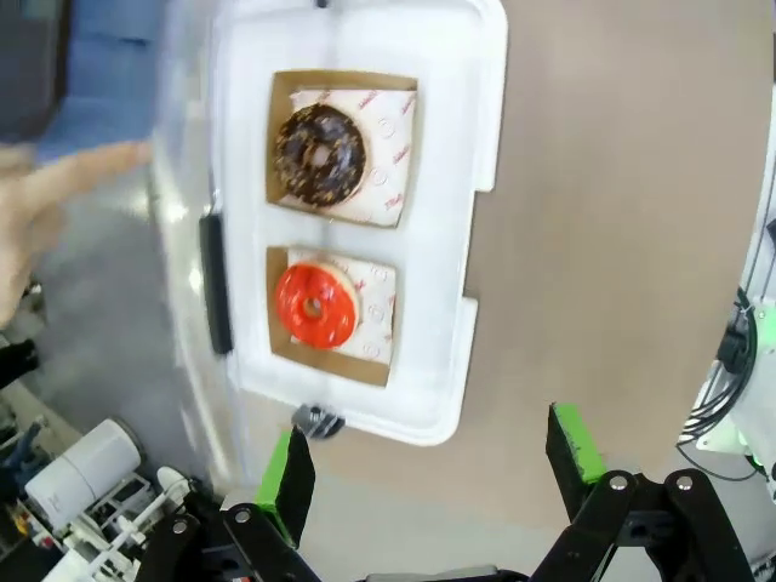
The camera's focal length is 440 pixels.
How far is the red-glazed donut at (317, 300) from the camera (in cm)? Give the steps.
Real size ≈ 8.8 cm
Edge pixels: (317, 263), (317, 347)
Size in the image = 347 − 263 = 84 px
Depth = focal length × real size ÷ size in the image = 440 × 8.8 ÷ 84 = 46.1 cm
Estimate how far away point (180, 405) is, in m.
2.13
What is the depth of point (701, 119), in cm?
28.2
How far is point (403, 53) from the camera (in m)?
0.35
